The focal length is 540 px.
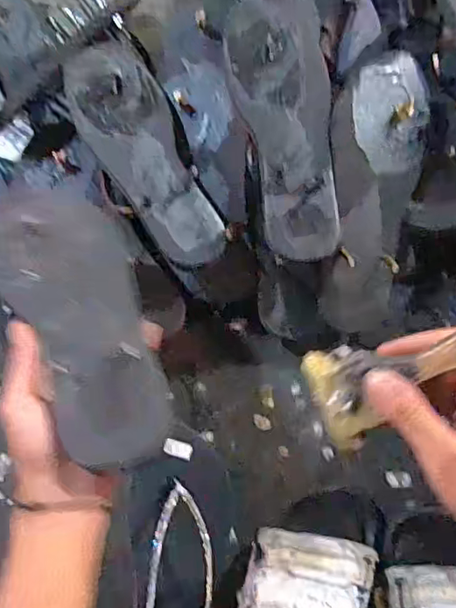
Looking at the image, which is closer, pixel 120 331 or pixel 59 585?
pixel 59 585

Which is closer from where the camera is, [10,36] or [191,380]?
[191,380]

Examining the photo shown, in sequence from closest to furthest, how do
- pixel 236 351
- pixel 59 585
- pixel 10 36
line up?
pixel 59 585, pixel 236 351, pixel 10 36

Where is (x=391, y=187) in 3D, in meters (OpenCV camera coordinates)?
(0.156, -0.110, 0.514)

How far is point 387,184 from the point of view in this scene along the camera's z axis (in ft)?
1.680

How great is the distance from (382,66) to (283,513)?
0.431 metres

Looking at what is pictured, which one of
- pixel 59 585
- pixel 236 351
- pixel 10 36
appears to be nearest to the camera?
pixel 59 585

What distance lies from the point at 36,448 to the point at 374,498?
1.022 ft

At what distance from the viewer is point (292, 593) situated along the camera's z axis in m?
0.448

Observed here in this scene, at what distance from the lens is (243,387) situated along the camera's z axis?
539 millimetres

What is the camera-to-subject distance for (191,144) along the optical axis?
0.538m

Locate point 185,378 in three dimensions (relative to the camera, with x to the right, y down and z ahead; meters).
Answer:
(-0.041, 0.073, 0.531)

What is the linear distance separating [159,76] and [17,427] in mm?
356

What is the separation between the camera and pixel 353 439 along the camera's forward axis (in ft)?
1.082

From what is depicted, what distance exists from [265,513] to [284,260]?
24.5 cm

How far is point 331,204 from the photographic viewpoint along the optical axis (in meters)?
0.481

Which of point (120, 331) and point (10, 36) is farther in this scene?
point (10, 36)

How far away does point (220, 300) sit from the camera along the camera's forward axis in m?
0.539

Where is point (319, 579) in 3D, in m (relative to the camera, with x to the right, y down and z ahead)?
(0.079, 0.238, 0.451)

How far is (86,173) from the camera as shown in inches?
22.38

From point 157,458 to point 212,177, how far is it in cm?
27.3

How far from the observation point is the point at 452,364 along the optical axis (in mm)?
296

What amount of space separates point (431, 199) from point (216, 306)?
0.765 feet
